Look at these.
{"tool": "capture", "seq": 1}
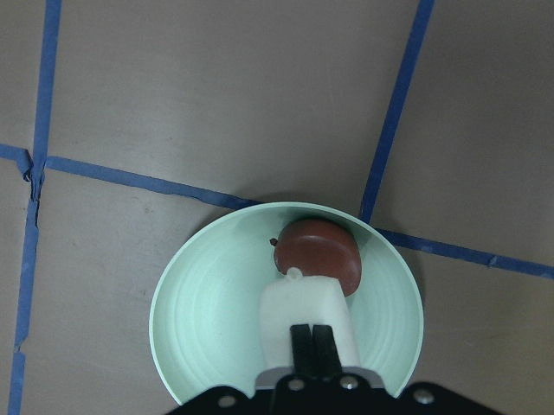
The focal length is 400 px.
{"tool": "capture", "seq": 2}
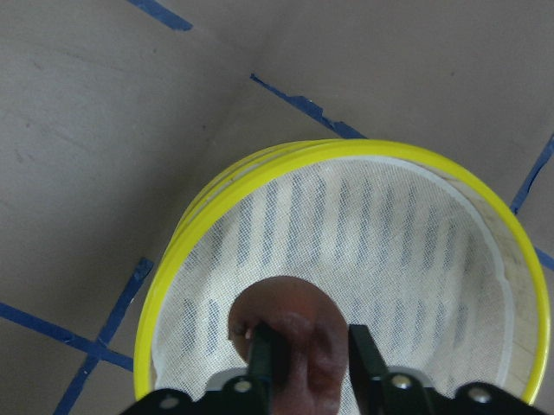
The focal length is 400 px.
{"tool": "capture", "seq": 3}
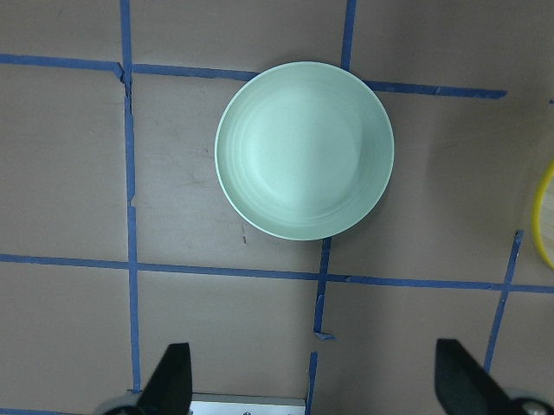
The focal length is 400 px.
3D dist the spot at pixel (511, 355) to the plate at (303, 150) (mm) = 408
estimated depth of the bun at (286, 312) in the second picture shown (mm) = 156
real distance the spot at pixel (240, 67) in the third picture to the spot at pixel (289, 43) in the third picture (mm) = 60
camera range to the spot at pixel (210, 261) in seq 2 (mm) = 215
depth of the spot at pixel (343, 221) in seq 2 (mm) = 228
